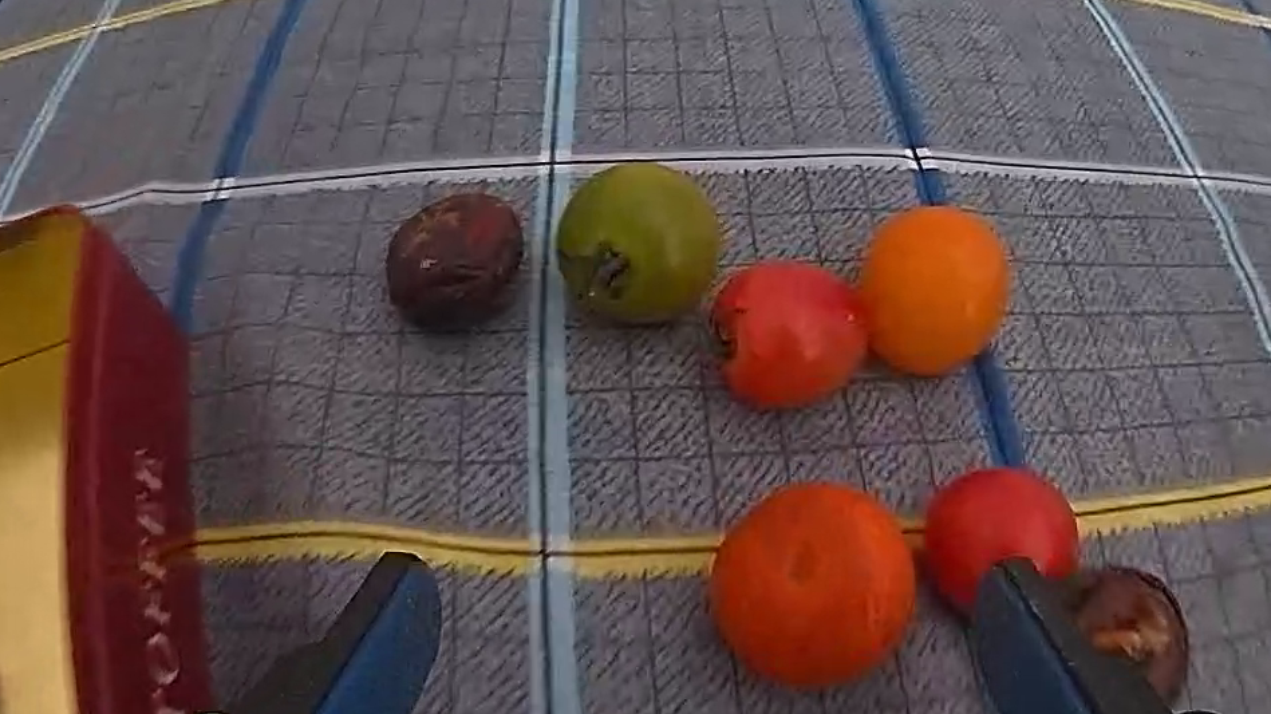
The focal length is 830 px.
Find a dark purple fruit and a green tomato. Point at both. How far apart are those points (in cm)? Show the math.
Dark purple fruit: pixel (453, 259), depth ~ 17.2 cm
Green tomato: pixel (639, 241), depth ~ 17.1 cm
Offset across the image ~ 4.1 cm
Depth offset = 17.2 - 17.1 = 0.1 cm
Straight-line distance = sqrt(offset across the image**2 + depth offset**2) = sqrt(4.1**2 + 0.1**2) = 4.1 cm
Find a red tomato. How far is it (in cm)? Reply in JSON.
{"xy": [1001, 536], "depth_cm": 14.5}
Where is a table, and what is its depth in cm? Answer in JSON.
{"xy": [701, 78], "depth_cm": 24.2}
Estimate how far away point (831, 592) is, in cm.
13.5
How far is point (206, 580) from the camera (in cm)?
15.3
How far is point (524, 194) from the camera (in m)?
0.214
